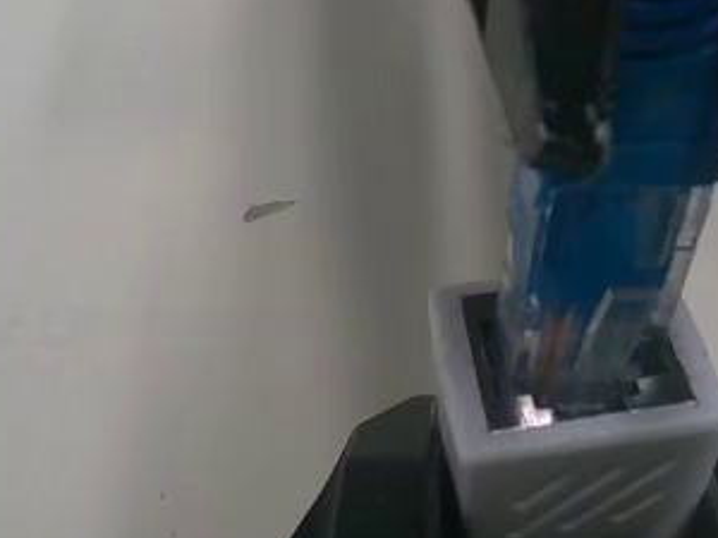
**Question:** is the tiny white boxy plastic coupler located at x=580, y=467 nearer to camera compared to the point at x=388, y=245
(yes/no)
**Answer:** Yes

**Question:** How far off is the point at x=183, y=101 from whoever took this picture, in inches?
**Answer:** 5.8 in

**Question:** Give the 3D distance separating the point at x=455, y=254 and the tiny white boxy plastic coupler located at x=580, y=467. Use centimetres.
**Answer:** 5.8 cm

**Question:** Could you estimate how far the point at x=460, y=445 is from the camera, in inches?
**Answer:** 2.7 in

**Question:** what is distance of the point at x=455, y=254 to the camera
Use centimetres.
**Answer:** 12.3 cm

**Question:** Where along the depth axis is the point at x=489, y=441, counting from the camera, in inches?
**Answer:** 2.7 in

